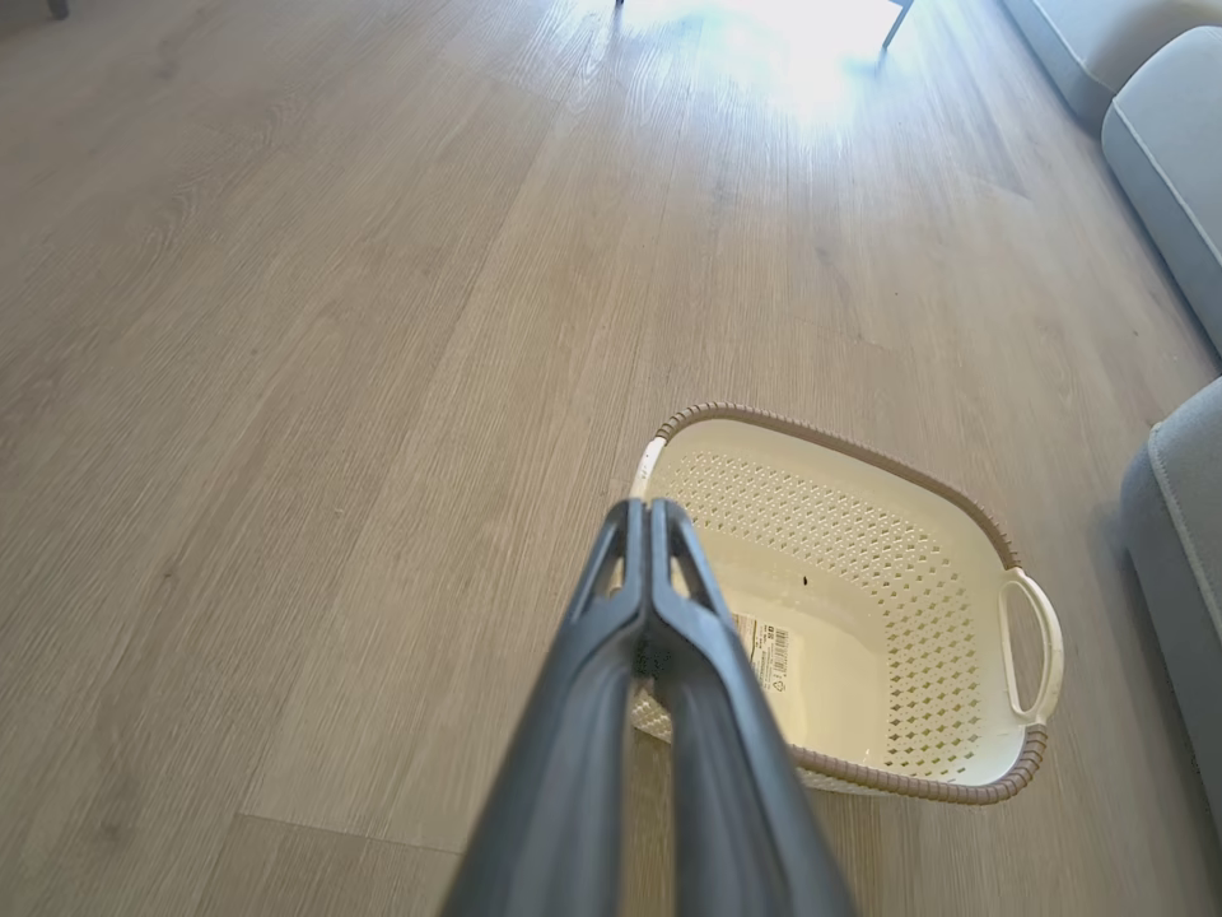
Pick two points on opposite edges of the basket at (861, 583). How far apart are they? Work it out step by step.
Real size ~ 28.5 cm
Endpoints: (758, 411), (992, 801)
Size in pixels = sqrt((992 - 758)**2 + (801 - 411)**2) = 455 px
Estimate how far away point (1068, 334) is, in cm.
97.9
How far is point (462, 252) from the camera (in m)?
0.704
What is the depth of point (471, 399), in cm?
59.9
